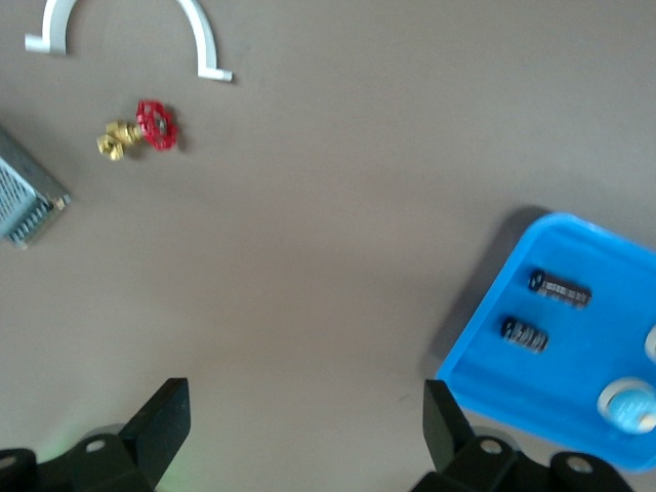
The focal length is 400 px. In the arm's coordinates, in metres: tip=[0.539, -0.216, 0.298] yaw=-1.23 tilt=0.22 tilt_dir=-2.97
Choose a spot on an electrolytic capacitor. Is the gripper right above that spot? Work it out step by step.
Electrolytic capacitor: at (543, 282)
Going straight down, the gripper lands at: (331, 222)
Error right in the image ≈ 0.237 m
Error up in the image ≈ -0.065 m
Image right, in the arm's axes = (cos(yaw), sin(yaw)) = (cos(-1.23), sin(-1.23)) = (0.334, -0.942)
Image up, in the arm's axes = (-sin(yaw), cos(yaw)) = (0.942, 0.334)
Move = error right × image right + error up × image up = 0.237 × (0.334, -0.942) + (-0.065) × (0.942, 0.334) = (0.018, -0.245) m
Goal = tip + move = (0.539, -0.216) + (0.018, -0.245) = (0.557, -0.461) m
Length of the move = √(0.018² + (-0.245)²) = 0.246 m
Lined up (within 0.02 m)? 0.246 ≥ 0.02, so no
